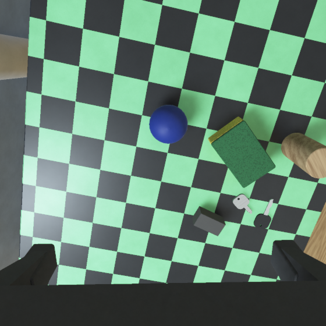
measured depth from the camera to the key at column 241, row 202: 486 mm
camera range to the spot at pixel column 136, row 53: 410 mm
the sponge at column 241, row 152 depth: 422 mm
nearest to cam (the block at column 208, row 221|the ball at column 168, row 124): The ball
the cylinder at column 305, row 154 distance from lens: 381 mm
